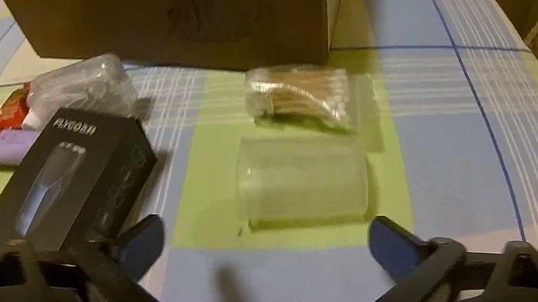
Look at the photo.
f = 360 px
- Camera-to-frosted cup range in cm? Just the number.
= 20
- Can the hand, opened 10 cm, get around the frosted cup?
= yes
